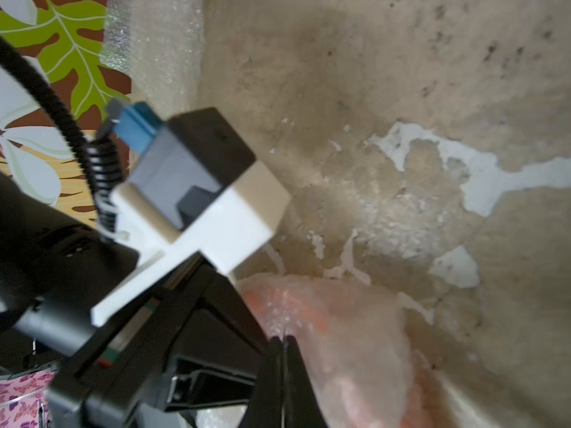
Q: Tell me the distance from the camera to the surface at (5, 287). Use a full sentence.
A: By my estimate, the surface at (5, 287) is 10.1 centimeters from the camera.
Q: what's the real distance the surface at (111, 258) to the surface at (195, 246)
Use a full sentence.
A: The vector from the surface at (111, 258) to the surface at (195, 246) has a length of 7.9 centimeters.
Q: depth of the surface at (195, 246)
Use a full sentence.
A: The distance from the camera to the surface at (195, 246) is 8.0 centimeters.
